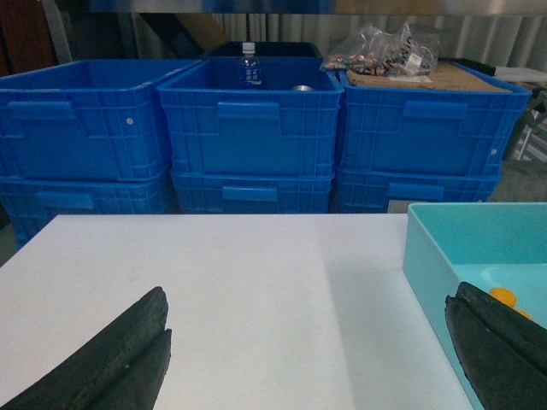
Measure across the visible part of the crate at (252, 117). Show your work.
Actual size ≈ 29.1 cm
Edge pixels: (167, 115), (336, 119)
Size in the image = √((336 - 167)² + (119 - 115)²) = 169 px
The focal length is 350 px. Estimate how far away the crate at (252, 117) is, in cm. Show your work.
Depth = focal length × actual size / size in the image = 350 × 29.1 / 169 = 60.3 cm
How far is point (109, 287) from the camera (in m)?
0.467
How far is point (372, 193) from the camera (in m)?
0.694
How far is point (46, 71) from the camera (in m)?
0.722
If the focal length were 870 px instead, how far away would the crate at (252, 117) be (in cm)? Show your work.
Depth = focal length × actual size / size in the image = 870 × 29.1 / 169 = 149.8 cm
